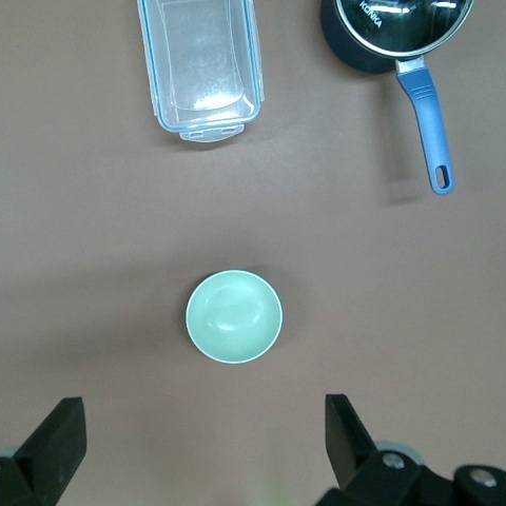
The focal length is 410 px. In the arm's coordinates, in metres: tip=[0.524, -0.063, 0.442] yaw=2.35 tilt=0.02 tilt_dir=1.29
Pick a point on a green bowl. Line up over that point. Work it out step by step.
Green bowl: pixel (233, 315)
Where the gripper would land: (219, 255)
Offset right in the image ≈ 0.019 m
Offset up in the image ≈ -0.090 m
Image right, in the arm's axes = (cos(yaw), sin(yaw)) = (cos(2.35), sin(2.35)) = (-0.703, 0.711)
Image up, in the arm's axes = (-sin(yaw), cos(yaw)) = (-0.711, -0.703)
Move = offset right · image right + offset up · image up = 0.019 · (-0.703, 0.711) + (-0.090) · (-0.711, -0.703) = (0.051, 0.077) m
Goal = tip + move = (0.524, -0.063) + (0.051, 0.077) = (0.575, 0.014) m
Distance to move = √(0.051² + 0.077²) = 0.092 m
Already lined up (within 0.02 m)? 0.092 ≥ 0.02, so no
